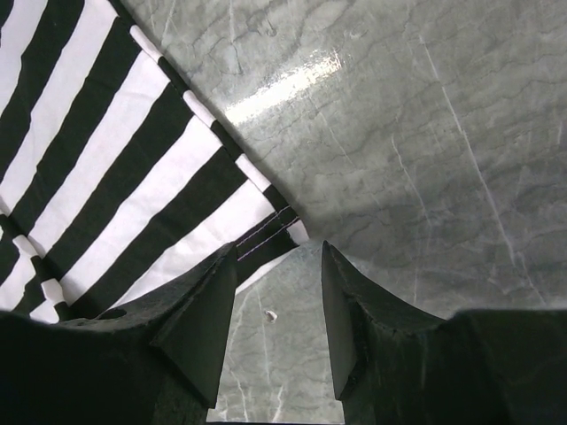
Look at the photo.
Tell me if the spot at pixel (286, 211) is farther away than the spot at pixel (514, 212). Answer: Yep.
Depth estimate for the spot at pixel (466, 108), please. No need to be exact. Answer: 119 millimetres.
Tell me the distance from the camera to the spot at pixel (329, 41). No need to be exact. Answer: 129 millimetres.
The spot at pixel (286, 211) to the spot at pixel (117, 103), how far? No need to be exact. Answer: 104 millimetres.
How far back from the lens is the spot at pixel (243, 185)? No need to be exact. Answer: 161 millimetres.
